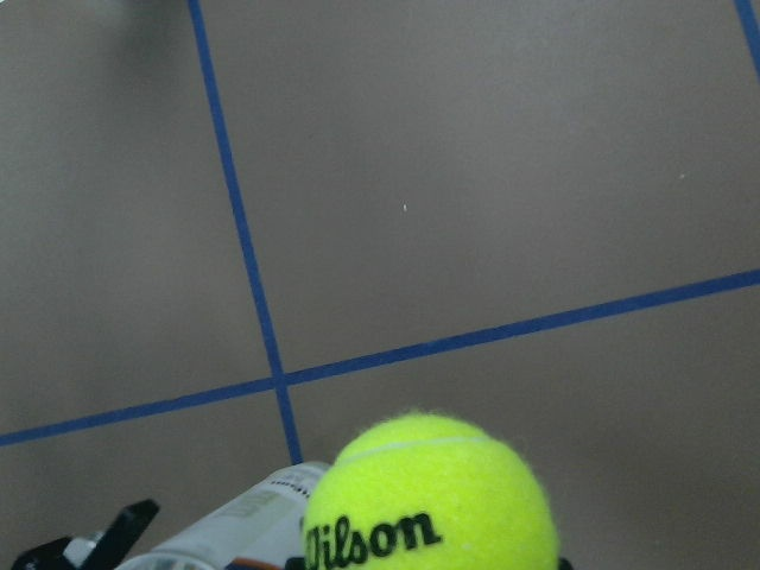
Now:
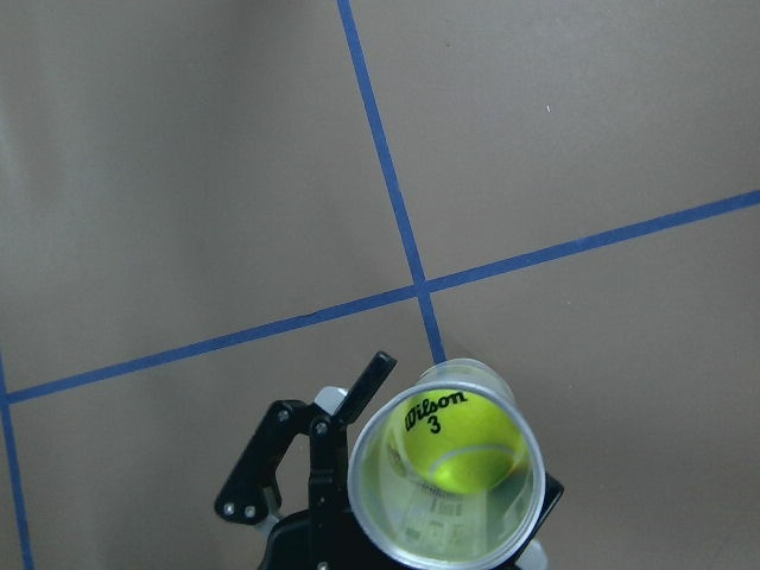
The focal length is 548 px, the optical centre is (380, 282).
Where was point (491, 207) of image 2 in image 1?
[347, 303]
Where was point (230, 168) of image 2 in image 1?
[105, 248]
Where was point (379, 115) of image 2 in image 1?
[245, 203]
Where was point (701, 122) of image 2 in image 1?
[553, 229]
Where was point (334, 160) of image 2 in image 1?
[201, 247]
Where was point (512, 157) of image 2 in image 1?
[369, 254]
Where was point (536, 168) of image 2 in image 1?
[392, 266]
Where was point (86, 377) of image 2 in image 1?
out of view
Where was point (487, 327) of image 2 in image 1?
[339, 423]
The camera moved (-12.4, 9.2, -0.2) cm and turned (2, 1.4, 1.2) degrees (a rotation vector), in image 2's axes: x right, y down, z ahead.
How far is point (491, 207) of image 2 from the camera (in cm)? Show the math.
In image 1: (347, 303)
Lens distortion: small
With the camera's turn undone = (347, 303) rotated by (-2, -1.4, -1.2) degrees = (334, 323)
Parallax in x = 334 - 491 = -157 px
Pixels from centre = 334 - 380 = -46 px
Depth = (focal length * move right - pixels from centre * move ahead) / parallax = (548 * (-12.4) - (-46) * (-0.2)) / (-157) = (-6795.2 - 9.2) / (-157) = -6804.4 / (-157) = 43.3 cm
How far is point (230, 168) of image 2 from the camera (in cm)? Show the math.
In image 1: (105, 248)
Lens distortion: small
With the camera's turn undone = (105, 248) rotated by (-2, -1.4, -1.2) degrees = (88, 273)
Parallax in x = 88 - 230 = -142 px
Pixels from centre = 88 - 380 = -292 px
Depth = (focal length * move right - pixels from centre * move ahead) / parallax = (548 * (-12.4) - (-292) * (-0.2)) / (-142) = (-6795.2 - 58.4) / (-142) = -6853.6 / (-142) = 48.3 cm
